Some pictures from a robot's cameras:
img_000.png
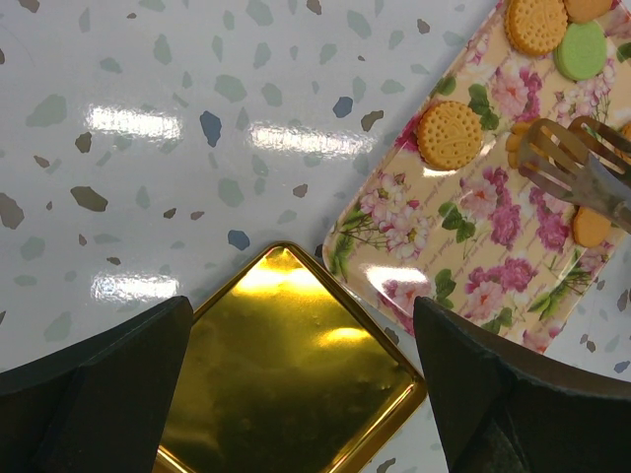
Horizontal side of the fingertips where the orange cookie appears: right
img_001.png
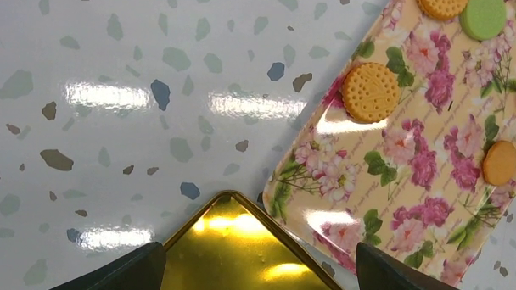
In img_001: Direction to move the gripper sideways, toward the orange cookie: right.
